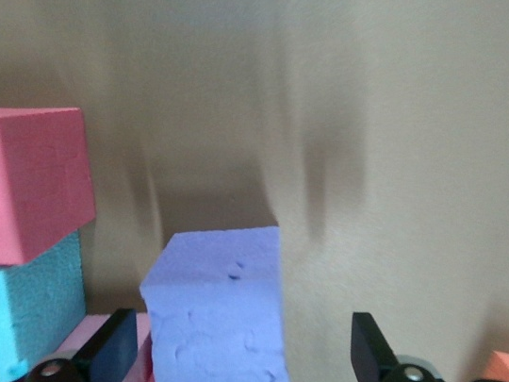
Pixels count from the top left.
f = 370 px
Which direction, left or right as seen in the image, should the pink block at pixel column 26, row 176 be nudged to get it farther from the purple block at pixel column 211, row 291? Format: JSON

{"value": "left"}

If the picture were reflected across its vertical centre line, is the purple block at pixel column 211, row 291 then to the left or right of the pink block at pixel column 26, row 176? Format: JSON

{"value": "left"}

